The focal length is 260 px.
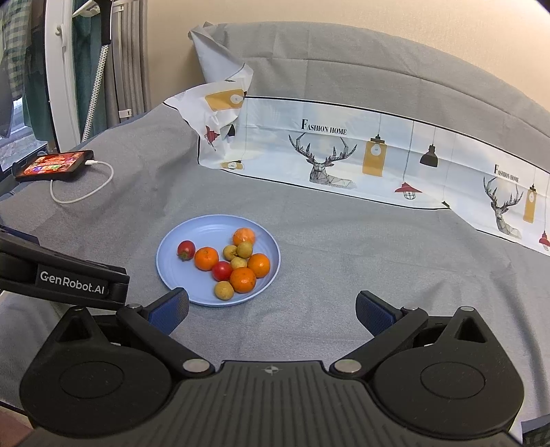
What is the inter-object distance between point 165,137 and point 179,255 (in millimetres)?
264

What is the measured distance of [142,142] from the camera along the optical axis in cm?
42.7

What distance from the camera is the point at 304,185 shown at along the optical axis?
61.1 centimetres

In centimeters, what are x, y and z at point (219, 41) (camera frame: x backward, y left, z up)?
(-60.0, 15.8, 56.3)

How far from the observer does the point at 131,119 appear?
49.6cm

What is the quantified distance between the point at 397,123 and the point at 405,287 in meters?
0.45

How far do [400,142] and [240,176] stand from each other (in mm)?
443

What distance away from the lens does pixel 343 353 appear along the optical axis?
29.5 cm

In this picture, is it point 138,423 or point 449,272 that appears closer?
point 138,423

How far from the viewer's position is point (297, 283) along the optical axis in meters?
0.39

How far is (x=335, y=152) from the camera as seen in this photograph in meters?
0.68

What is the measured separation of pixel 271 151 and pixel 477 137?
0.62m

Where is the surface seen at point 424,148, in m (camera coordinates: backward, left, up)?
(-0.595, -0.418, 0.226)

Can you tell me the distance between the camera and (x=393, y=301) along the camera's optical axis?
36.3 centimetres

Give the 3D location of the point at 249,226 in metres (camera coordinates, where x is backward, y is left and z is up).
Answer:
(-0.451, 0.041, 0.007)

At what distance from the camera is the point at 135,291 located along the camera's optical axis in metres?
0.34

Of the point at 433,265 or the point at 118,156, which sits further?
the point at 433,265

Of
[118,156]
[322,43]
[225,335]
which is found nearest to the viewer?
[225,335]

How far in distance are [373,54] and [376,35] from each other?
0.06 m

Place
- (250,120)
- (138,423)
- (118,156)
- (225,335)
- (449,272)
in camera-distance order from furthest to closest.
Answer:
1. (250,120)
2. (449,272)
3. (118,156)
4. (225,335)
5. (138,423)

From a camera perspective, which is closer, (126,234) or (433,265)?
(126,234)

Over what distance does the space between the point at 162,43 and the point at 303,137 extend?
73.4 cm

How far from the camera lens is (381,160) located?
0.65 metres
